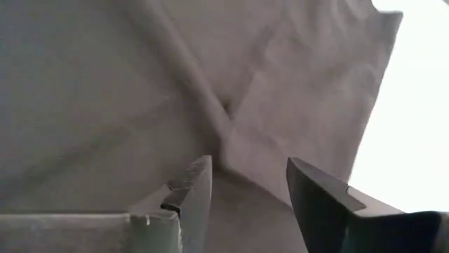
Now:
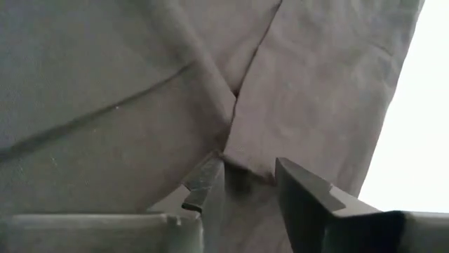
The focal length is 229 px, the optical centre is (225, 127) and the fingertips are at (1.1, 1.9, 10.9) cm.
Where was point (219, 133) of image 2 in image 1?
[216, 145]
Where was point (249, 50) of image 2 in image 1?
[242, 72]
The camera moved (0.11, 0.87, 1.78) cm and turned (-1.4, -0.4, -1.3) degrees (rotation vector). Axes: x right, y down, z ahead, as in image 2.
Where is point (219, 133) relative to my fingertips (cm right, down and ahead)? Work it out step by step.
Match in image 1: (216, 145)
Lens distortion: small
With the camera's turn undone = (216, 145) rotated by (1.4, 0.4, 1.3) degrees = (217, 139)
Shift in y = 139 - 133 = 6 px, too small to triangulate
Depth by eye: about 13.4 cm
Right of the camera = (x - centre x) * depth / focal length = (219 - 225) * 13.4 / 229 = -0.4 cm
Down from the camera = (y - centre y) * depth / focal length = (133 - 127) * 13.4 / 229 = 0.4 cm
Offset = (right, down, depth) - fingertips = (-0.4, 0.4, 13.4) - (1.1, 1.9, 10.9) = (-1.5, -1.5, 2.5) cm
Between the fingers? no
